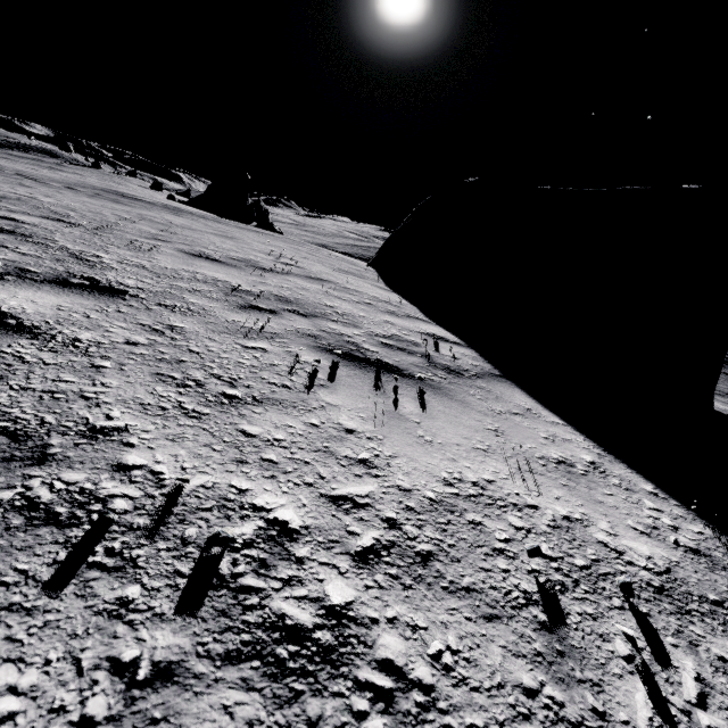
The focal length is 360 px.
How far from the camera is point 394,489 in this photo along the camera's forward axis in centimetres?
148

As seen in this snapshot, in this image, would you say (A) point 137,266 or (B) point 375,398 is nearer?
(B) point 375,398

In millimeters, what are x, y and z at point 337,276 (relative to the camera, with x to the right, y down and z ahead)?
(-571, -1860, 7781)

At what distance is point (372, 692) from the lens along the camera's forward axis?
30.6 inches

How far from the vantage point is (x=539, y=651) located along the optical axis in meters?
0.98

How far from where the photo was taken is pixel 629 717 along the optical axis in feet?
2.90

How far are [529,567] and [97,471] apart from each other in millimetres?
1468

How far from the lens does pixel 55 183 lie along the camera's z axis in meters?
13.7

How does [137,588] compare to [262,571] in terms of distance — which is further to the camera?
[262,571]

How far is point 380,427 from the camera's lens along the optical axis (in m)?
1.98

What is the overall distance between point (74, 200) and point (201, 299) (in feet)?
28.1

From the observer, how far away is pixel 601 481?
2.09m

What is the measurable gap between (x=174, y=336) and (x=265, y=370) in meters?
0.69

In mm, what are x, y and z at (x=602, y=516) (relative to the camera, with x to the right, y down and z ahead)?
(1130, 725, 1726)

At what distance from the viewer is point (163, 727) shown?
0.64 meters

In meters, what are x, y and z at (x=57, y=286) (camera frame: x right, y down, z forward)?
(-2.29, -0.58, 2.71)

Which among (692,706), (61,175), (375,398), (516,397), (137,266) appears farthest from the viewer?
(61,175)

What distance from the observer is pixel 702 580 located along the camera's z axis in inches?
58.4

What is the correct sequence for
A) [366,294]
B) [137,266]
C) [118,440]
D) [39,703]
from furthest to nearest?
[366,294]
[137,266]
[118,440]
[39,703]

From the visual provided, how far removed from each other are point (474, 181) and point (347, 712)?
52.3 ft

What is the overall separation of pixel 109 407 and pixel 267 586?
1.03 m

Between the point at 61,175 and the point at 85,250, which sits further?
the point at 61,175

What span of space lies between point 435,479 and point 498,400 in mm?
1634
